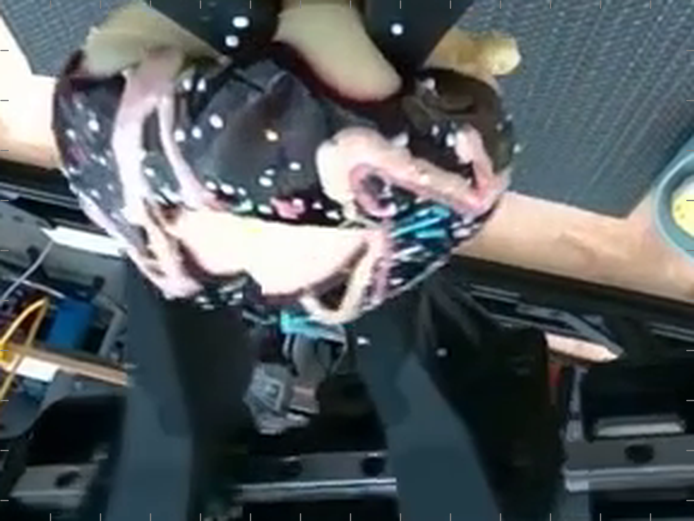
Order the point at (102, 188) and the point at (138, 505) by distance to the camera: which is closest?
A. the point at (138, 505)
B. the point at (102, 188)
B
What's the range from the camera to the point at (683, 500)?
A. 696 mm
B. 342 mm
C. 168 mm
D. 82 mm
C
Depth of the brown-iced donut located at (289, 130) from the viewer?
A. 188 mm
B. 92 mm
B
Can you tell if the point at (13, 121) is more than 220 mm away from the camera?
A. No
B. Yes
B
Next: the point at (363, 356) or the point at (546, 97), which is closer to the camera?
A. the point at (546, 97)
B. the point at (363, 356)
B
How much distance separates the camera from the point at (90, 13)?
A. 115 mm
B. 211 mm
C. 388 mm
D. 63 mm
C
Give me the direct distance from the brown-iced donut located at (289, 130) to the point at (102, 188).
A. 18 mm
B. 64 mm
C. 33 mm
C
